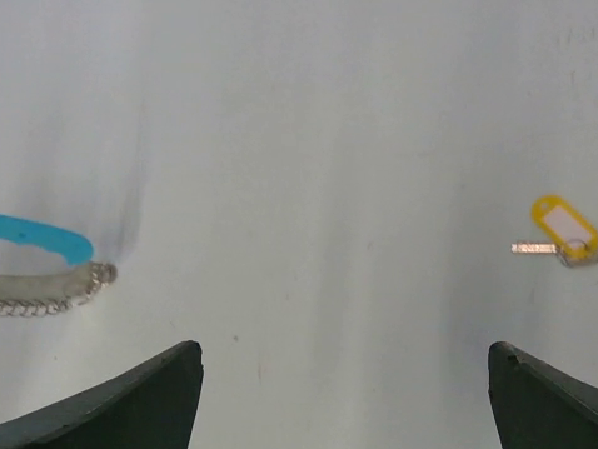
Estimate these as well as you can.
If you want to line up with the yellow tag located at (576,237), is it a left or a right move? right
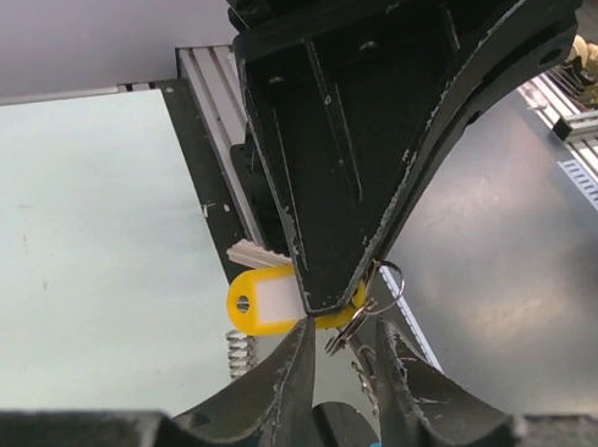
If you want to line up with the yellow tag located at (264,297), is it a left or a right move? left
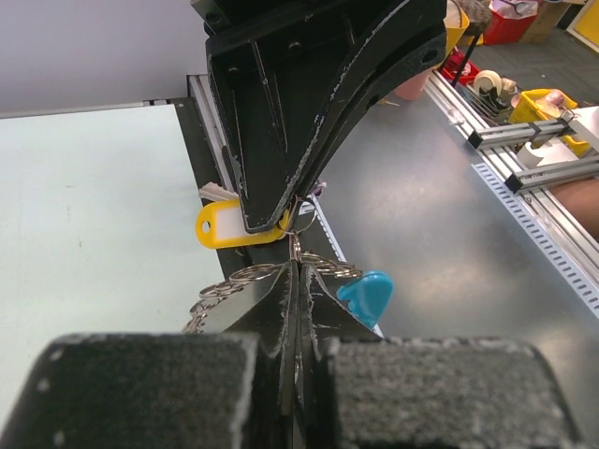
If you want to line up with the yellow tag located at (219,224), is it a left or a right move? left
